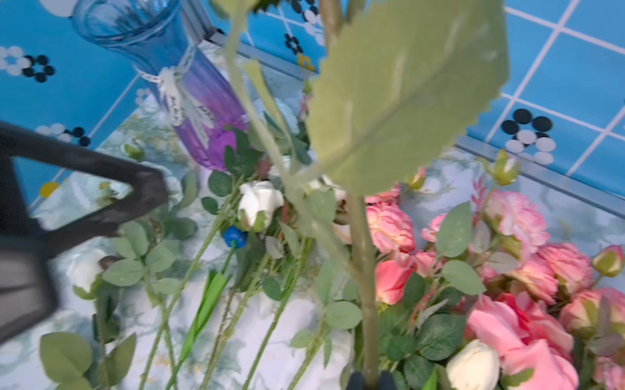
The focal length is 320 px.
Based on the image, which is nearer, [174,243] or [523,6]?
[523,6]

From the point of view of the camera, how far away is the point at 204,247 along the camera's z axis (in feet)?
1.452

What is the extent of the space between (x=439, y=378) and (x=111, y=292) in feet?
1.307

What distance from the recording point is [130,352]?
414 mm

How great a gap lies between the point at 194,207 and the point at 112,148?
19.0cm

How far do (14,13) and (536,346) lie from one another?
72.8 cm

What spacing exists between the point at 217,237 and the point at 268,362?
17.1 centimetres

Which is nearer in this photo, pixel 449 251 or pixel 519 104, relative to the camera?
pixel 449 251

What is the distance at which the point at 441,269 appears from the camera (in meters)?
0.306

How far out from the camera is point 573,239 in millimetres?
363

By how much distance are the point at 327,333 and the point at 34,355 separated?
1.179 ft

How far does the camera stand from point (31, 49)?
0.536 metres

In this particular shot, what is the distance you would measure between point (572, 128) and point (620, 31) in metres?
0.122

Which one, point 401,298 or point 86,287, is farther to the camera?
point 86,287

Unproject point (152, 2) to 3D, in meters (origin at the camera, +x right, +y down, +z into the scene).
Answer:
(-0.158, -0.181, 0.363)

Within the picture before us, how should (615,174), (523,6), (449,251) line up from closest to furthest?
(449,251) → (523,6) → (615,174)

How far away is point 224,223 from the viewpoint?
451 mm

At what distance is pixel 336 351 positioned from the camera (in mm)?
362

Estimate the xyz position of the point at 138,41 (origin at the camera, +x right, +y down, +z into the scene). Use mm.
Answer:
(-156, -131, 329)

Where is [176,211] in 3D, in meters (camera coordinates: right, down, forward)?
(-0.187, 0.023, 0.490)

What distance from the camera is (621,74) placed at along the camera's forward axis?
0.972 ft

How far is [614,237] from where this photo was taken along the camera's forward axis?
0.355m

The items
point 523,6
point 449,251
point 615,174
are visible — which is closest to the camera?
point 449,251
